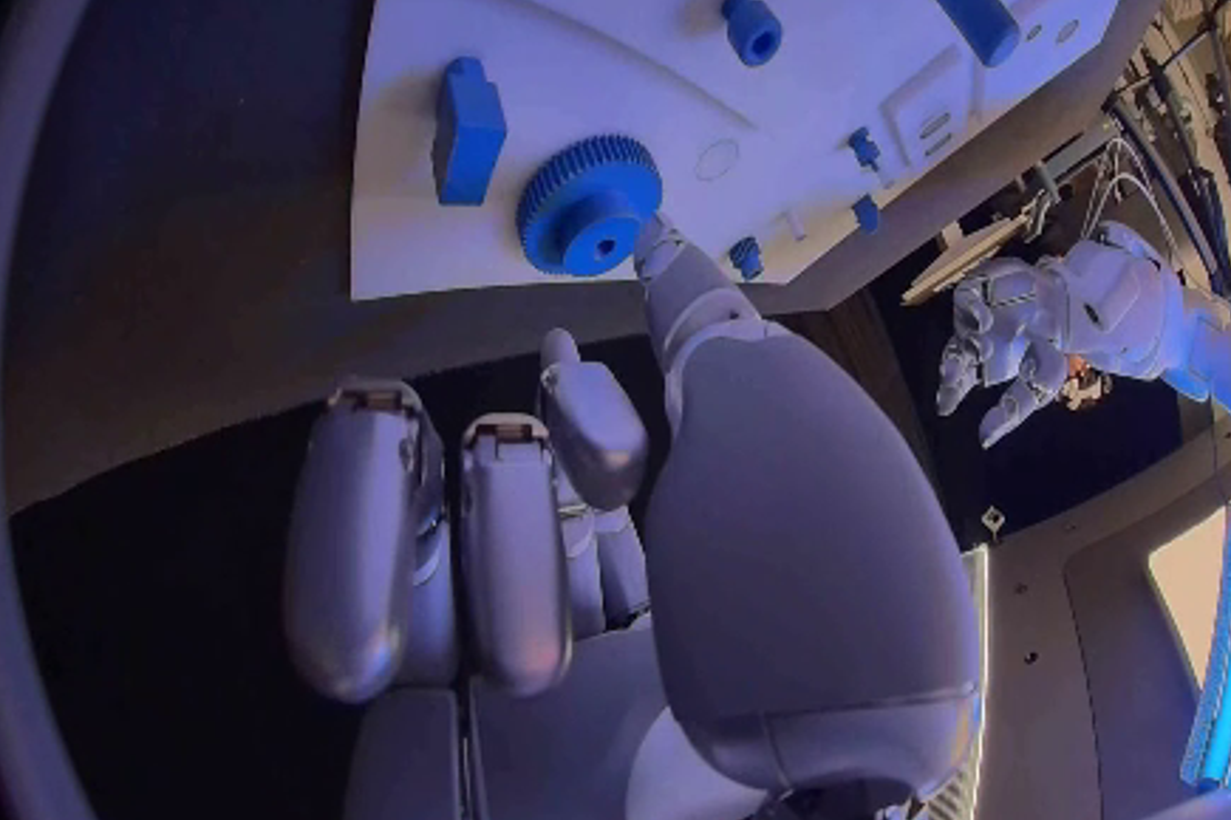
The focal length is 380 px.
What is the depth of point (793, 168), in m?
0.188
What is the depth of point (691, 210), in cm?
18.5
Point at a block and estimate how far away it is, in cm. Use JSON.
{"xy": [468, 131], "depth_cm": 6.6}
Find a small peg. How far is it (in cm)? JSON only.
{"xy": [748, 24], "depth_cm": 8.3}
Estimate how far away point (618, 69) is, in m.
0.096
